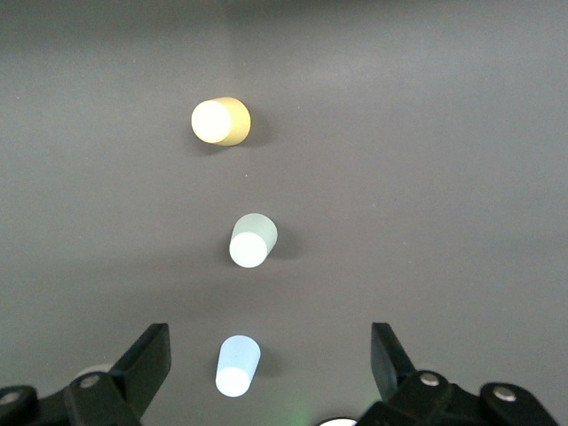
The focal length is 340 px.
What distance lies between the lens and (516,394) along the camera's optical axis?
94mm

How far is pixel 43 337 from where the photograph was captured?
2.138 ft

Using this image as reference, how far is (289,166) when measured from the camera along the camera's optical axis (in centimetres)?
56.9

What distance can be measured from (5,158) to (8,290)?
246 millimetres

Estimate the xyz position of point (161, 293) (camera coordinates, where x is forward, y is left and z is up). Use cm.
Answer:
(62.6, 22.8, -14.5)

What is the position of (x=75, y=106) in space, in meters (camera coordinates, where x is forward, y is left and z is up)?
(0.551, 0.341, 0.175)

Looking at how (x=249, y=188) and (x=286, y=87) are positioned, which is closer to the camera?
(x=286, y=87)

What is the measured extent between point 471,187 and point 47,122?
2.331 feet

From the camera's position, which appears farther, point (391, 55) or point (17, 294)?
point (17, 294)

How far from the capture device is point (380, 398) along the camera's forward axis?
671 millimetres

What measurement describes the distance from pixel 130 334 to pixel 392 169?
0.565m

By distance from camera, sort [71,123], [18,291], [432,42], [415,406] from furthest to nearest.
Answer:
[18,291], [71,123], [432,42], [415,406]

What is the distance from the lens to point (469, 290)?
2.020 ft

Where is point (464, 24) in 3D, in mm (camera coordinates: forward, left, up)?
(514, -269, 287)

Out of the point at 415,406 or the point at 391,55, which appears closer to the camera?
the point at 415,406

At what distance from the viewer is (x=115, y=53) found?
53.2 cm

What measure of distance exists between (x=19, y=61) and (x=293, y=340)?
654 millimetres

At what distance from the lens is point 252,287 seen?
621 millimetres

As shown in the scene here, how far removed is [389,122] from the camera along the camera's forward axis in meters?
0.550

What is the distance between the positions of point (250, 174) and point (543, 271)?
544 millimetres

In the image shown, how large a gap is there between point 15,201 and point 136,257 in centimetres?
22.6

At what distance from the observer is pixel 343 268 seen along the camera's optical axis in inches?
24.00

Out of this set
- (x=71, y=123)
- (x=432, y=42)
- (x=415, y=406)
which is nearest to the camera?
(x=415, y=406)
